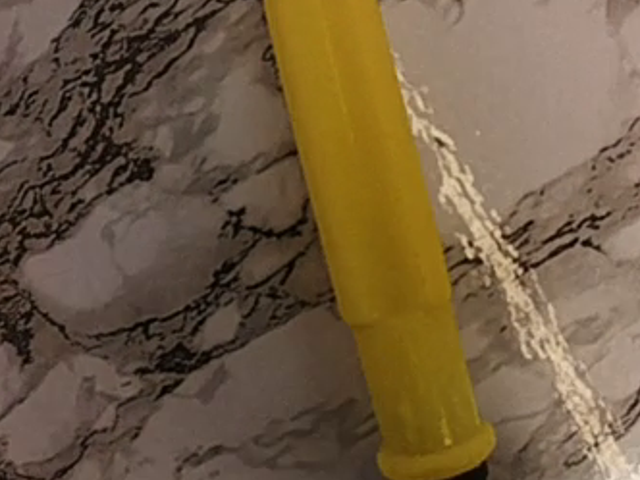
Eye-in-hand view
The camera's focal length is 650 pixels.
Camera-to-point at (116, 388) range? [cm] Roughly is fine. Leave out the unit.

11

Camera-to-point at (442, 12) range? [cm] Roughly is fine. Leave out the unit.

10

Camera-to-point at (78, 280) range? [cm] Roughly is fine. Leave out the unit.

11

Camera-to-point at (20, 378) range? [cm] Roughly is fine. Leave out the unit.

11

